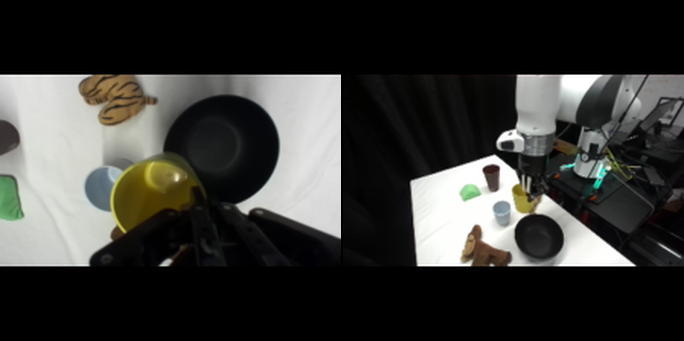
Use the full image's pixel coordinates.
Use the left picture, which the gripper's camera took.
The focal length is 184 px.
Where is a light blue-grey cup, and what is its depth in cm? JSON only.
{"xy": [104, 186], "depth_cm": 32.9}
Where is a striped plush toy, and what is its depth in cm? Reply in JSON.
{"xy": [115, 96], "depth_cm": 25.7}
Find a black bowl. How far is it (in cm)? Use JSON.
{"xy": [222, 146], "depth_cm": 33.5}
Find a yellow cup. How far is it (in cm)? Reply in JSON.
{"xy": [151, 192], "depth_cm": 21.2}
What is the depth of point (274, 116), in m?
0.320
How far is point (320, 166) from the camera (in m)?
0.346
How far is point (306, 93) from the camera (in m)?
0.307
